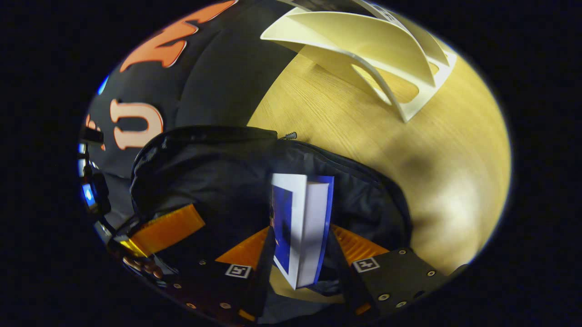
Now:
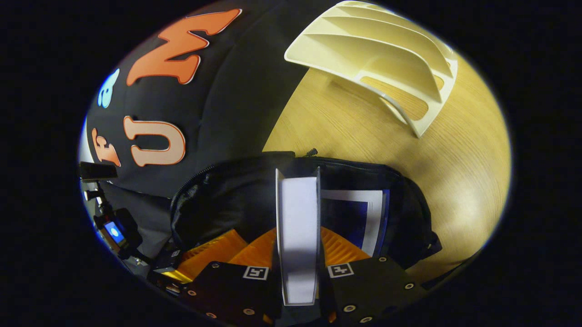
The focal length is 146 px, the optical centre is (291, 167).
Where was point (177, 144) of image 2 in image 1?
[155, 125]
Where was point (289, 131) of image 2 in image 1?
[267, 114]
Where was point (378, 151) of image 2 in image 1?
[355, 136]
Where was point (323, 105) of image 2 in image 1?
[302, 88]
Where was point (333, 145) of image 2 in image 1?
[306, 128]
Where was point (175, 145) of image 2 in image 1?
[153, 126]
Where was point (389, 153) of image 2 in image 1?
[368, 138]
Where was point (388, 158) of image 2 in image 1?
[367, 143]
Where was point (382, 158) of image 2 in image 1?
[359, 144]
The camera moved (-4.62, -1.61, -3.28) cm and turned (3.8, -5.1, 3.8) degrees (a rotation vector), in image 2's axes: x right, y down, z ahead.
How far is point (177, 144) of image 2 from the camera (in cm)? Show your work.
Same point in image 1: (155, 125)
Lens distortion: too large to triangulate
Depth by eye ≈ 44.7 cm
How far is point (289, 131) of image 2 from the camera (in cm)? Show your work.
Same point in image 1: (267, 114)
Lens distortion: too large to triangulate
Depth by eye ≈ 50.9 cm
